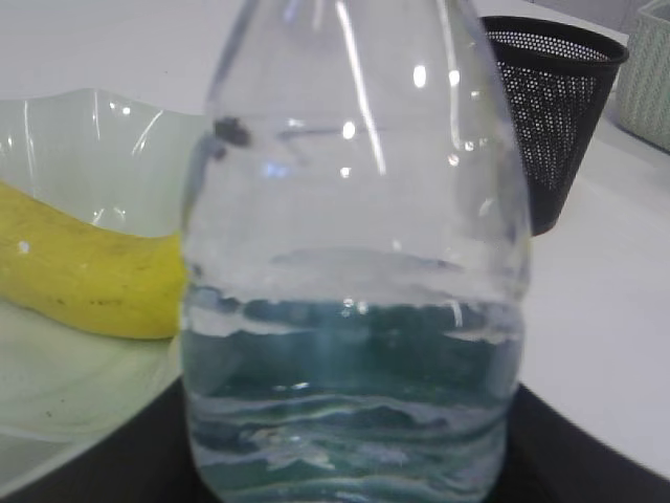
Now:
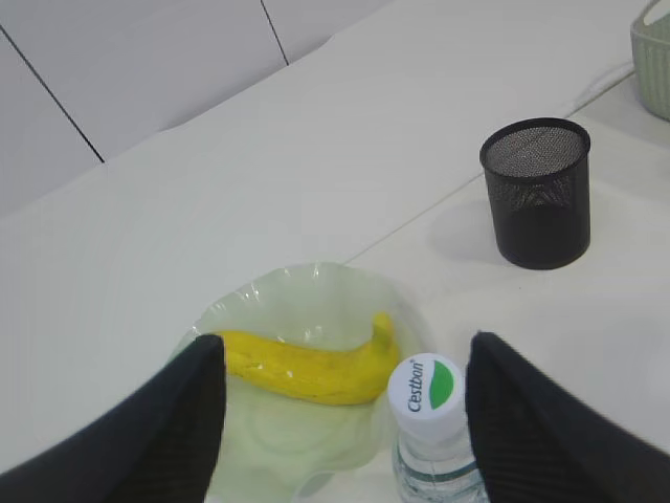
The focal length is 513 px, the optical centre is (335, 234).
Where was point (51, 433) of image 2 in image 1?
out of view
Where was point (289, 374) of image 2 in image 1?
[22, 247]
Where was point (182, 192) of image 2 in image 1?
out of view
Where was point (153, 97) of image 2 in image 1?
out of view
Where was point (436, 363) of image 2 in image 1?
moved
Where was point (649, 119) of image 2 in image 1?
[617, 131]
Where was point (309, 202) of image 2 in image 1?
[176, 86]
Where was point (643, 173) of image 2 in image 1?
[616, 172]
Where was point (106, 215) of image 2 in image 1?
out of view
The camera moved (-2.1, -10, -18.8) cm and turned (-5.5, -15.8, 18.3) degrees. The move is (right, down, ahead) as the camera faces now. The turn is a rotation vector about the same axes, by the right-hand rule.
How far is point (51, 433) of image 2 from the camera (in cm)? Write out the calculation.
Same point in image 1: out of view, so can't triangulate
Estimated depth ≈ 49.9 cm
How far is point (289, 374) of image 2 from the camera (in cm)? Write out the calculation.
Same point in image 1: (22, 247)
Lens distortion: small
Corrected for the turn = (22, 247) rotated by (5.5, 15.8, -18.3) degrees = (201, 265)
Disparity in y = 265 − 374 = -109 px
Pixels from centre = 265 − 234 = 31 px
Depth = (focal length × move down − pixels from centre × move ahead) / disparity = (513 × (-10) − 31 × (-18.8)) / (-109) = (-5130 − (-582.8)) / (-109) = -4547.2 / (-109) = 41.7 cm
